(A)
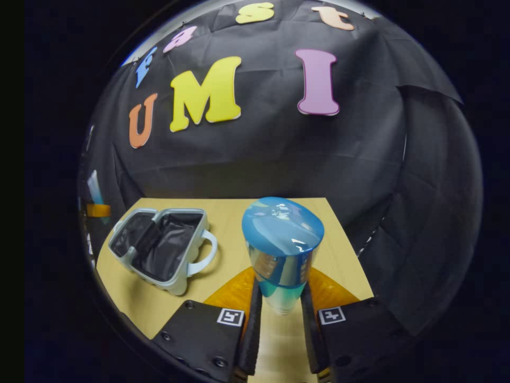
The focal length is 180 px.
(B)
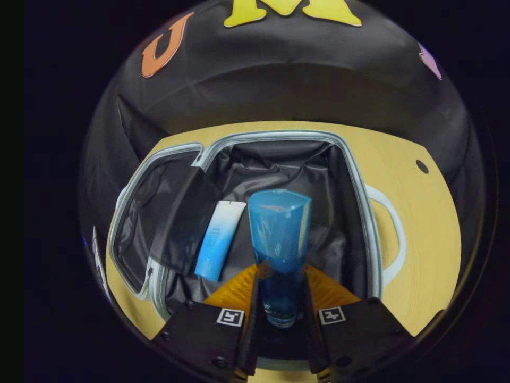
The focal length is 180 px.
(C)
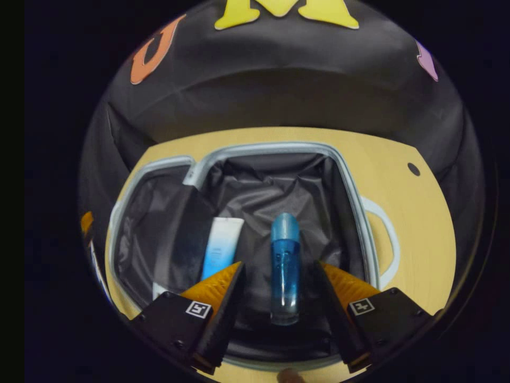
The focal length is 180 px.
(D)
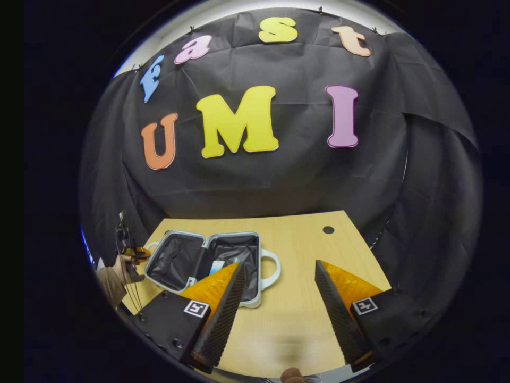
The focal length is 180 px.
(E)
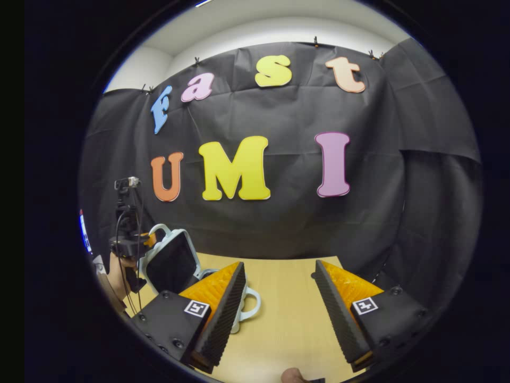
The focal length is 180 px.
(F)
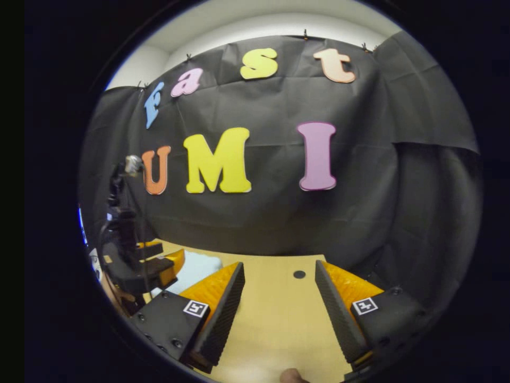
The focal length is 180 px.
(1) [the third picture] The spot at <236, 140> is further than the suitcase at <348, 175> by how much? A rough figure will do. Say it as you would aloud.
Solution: Twenty-seven centimetres
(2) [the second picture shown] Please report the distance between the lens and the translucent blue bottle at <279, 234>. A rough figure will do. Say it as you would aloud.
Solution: Eight centimetres
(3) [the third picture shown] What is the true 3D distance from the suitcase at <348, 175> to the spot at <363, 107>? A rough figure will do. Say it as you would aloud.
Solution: Forty-three centimetres
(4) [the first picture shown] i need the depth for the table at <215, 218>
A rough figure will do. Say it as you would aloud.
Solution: Sixty-six centimetres
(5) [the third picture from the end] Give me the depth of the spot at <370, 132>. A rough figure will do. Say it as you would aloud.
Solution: Sixty-six centimetres
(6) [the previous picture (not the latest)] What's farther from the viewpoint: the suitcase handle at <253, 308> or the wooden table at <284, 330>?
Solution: The suitcase handle
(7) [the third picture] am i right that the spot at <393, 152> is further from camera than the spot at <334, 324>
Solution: Yes
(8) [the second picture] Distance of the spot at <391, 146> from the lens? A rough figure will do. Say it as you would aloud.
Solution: Thirty-six centimetres
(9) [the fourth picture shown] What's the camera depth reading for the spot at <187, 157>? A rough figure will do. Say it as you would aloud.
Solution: Eighty-one centimetres
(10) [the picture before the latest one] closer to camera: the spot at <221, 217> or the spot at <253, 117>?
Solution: The spot at <253, 117>
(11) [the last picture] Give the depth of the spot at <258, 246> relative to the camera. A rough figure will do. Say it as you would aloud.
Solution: Eighty-three centimetres
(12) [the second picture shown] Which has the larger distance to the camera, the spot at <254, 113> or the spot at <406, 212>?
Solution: The spot at <254, 113>
